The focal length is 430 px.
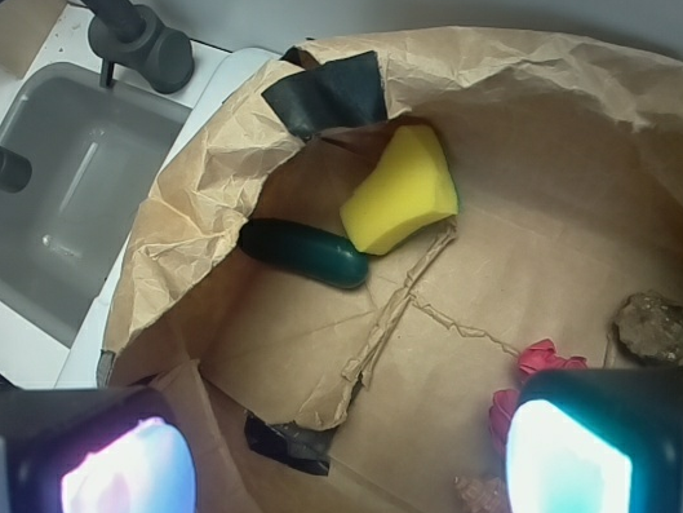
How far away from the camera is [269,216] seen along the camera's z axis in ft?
0.809

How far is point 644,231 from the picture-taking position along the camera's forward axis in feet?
0.687

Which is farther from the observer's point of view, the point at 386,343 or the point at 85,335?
the point at 85,335

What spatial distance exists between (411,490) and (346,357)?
73mm

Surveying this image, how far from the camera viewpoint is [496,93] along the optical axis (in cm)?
14.5

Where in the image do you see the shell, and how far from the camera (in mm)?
(486,503), 181 mm

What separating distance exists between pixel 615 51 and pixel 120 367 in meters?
0.190

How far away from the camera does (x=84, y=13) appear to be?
13.36 inches

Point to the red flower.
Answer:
(536, 359)

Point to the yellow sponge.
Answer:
(400, 190)

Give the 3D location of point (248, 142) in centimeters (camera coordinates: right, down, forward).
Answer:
(-3.0, -3.6, 13.6)

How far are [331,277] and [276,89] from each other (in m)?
0.108

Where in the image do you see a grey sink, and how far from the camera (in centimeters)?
(56,219), 32.9 centimeters

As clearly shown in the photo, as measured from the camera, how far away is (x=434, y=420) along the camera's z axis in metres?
0.213

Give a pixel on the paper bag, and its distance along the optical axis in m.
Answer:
(204,193), 0.142 m

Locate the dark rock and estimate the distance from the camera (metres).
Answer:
[662, 328], 0.181 metres

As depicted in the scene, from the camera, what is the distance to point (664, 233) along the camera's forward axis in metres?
0.204

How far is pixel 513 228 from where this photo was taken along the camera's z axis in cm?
22.8

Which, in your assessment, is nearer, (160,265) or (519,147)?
(160,265)

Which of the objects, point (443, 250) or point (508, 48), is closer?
point (508, 48)

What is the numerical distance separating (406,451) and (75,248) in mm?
280

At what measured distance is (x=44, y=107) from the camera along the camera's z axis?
1.084ft

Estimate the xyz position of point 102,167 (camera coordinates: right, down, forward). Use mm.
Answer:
(-190, -71, 327)
